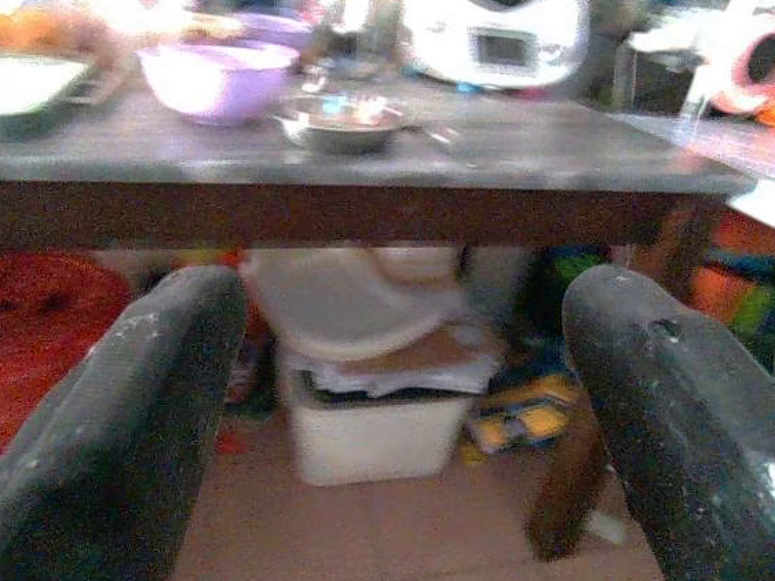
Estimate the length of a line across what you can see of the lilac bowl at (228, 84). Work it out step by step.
Real size ≈ 13.3 cm
Edge pixels: (148, 82), (285, 87)
Apparent size = √((285 - 148)² + (87 - 82)²) = 137 px
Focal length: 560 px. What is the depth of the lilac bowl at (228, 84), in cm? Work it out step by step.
Depth = focal length × real size / apparent size = 560 × 13.3 / 137 = 54.4 cm
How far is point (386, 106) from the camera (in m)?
0.584
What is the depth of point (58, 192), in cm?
44.7
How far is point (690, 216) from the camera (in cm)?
61.8
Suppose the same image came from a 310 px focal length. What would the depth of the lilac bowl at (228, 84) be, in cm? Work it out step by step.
Depth = focal length × real size / apparent size = 310 × 13.3 / 137 = 30.1 cm
